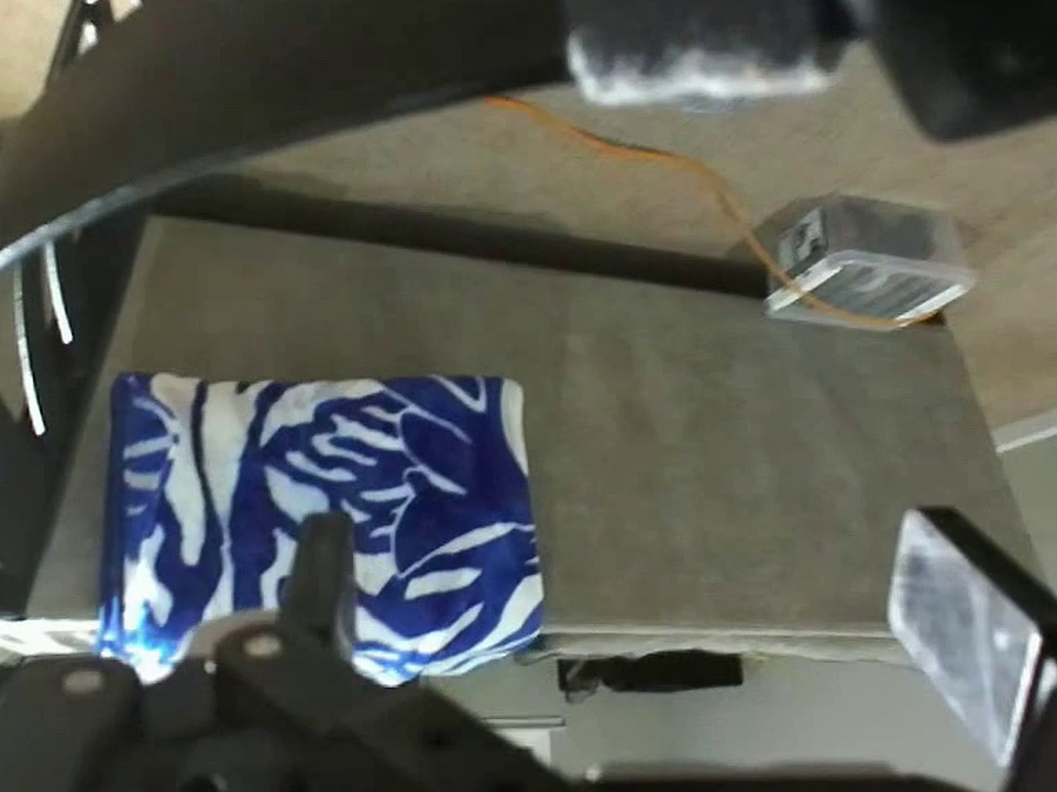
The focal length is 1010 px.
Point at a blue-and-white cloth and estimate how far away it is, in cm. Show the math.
Pixel: (241, 455)
Opposite edges: (107, 527), (533, 531)
Apparent size = sqrt((533 - 107)^2 + (531 - 527)^2) = 426 px
True size: about 58.4 cm
Depth = focal length * true size / apparent size = 1010 * 58.4 / 426 = 138.5 cm
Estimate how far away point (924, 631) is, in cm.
15.4
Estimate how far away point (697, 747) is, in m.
4.465
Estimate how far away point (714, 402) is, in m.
1.805
